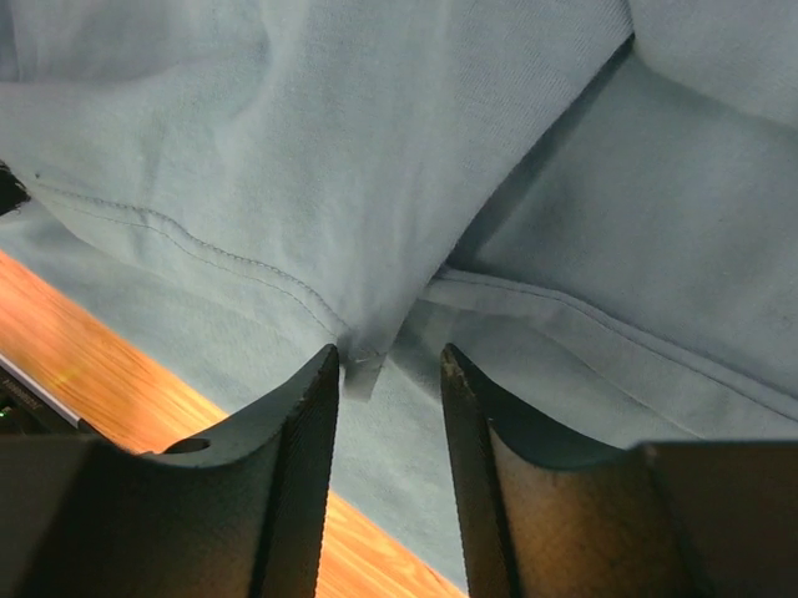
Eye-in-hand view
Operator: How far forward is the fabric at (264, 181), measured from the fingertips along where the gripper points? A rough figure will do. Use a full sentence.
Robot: Moving straight along its axis, the tool tip reaches the level of the fabric at (264, 181) after 0.05m.
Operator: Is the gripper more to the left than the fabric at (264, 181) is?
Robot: No
